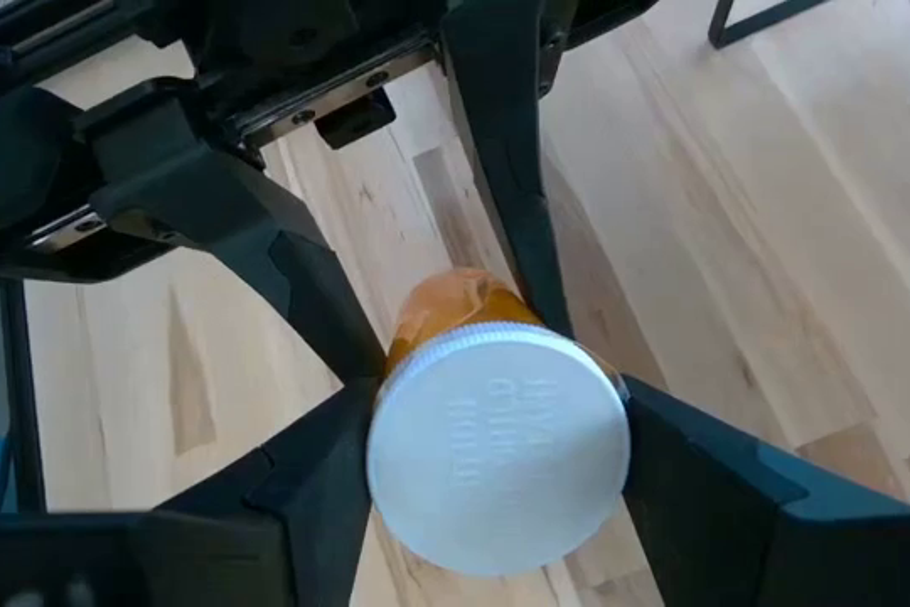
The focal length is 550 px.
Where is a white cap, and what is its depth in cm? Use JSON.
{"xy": [499, 447], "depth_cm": 9.0}
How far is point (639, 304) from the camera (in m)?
0.311
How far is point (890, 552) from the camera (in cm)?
4.5
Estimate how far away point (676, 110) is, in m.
0.333
